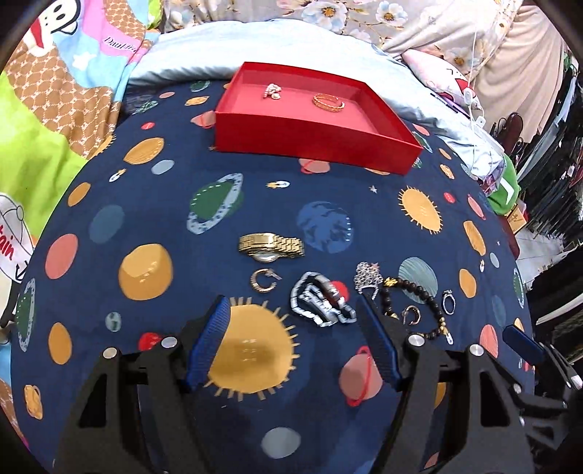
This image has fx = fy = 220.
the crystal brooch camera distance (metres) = 0.175
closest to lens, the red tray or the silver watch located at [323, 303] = silver watch
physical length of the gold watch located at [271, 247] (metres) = 0.050
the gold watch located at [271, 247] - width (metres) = 0.021
